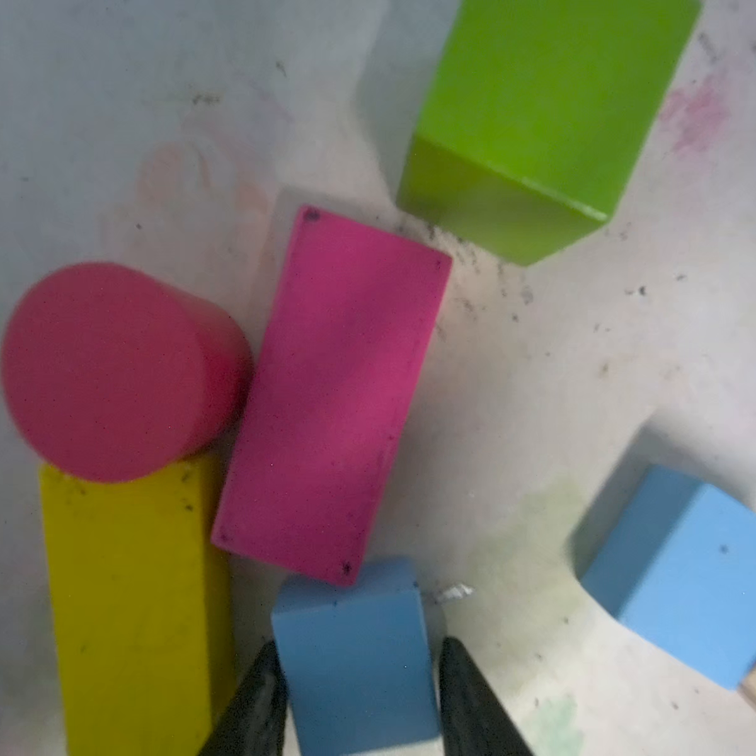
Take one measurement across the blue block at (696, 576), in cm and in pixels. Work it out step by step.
Real size ≈ 2.8 cm
Edge pixels: (653, 643), (743, 505)
Apparent size = √((743 − 653)² + (643 − 505)²) = 165 px
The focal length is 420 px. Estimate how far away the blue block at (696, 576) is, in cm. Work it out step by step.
Depth = focal length × real size / apparent size = 420 × 2.8 / 165 = 7.1 cm
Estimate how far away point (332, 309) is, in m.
0.071
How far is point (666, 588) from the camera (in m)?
0.076
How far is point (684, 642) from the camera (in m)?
0.077
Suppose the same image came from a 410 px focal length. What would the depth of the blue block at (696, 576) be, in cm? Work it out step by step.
Depth = focal length × real size / apparent size = 410 × 2.8 / 165 = 7.0 cm
